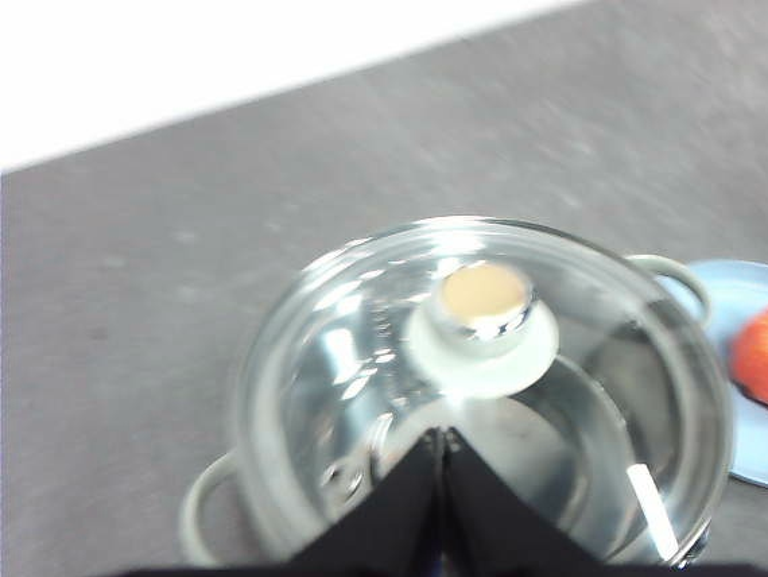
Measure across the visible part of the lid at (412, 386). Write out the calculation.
Actual span: about 24.4 cm
Edges: (238, 384), (724, 392)
Span in pixels = sqrt((724 - 238)^2 + (392 - 384)^2) = 486 px
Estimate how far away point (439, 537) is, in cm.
11.4
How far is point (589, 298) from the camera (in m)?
0.35
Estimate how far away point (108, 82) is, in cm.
64.3
